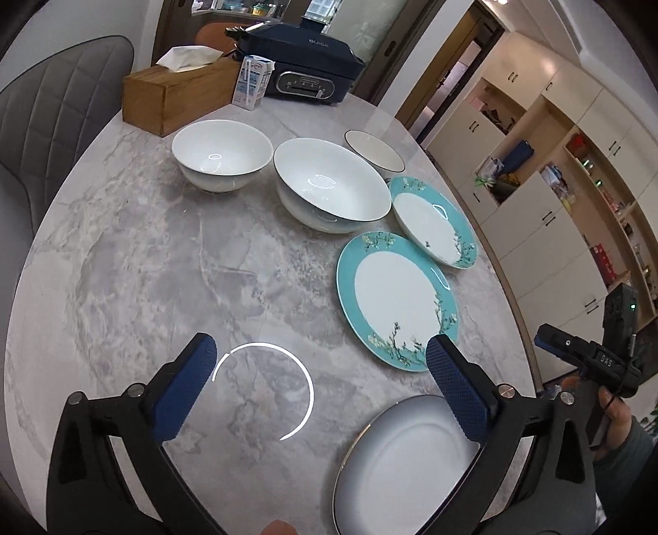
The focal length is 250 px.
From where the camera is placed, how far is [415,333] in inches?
11.34

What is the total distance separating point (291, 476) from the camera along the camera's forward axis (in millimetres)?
161

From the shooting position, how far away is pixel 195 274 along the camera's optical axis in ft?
0.753

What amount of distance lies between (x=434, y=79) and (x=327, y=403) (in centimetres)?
339.3

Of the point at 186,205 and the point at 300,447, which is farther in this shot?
the point at 186,205

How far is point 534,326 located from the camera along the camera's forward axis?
1.663 metres

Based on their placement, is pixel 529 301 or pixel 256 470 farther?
pixel 529 301

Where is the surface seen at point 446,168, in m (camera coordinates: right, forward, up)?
(1.478, 2.618, 1.148)

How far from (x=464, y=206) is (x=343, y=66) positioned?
8.089 feet

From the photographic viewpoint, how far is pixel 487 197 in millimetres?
2152

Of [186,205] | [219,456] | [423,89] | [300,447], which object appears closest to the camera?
[219,456]

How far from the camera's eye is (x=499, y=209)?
203.6 cm

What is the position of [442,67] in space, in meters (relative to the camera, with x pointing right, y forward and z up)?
(1.427, 2.089, 2.329)

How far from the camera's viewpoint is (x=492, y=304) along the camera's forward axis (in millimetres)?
407

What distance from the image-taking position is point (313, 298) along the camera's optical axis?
26.7cm

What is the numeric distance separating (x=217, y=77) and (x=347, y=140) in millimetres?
262

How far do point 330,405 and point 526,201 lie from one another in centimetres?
253.8
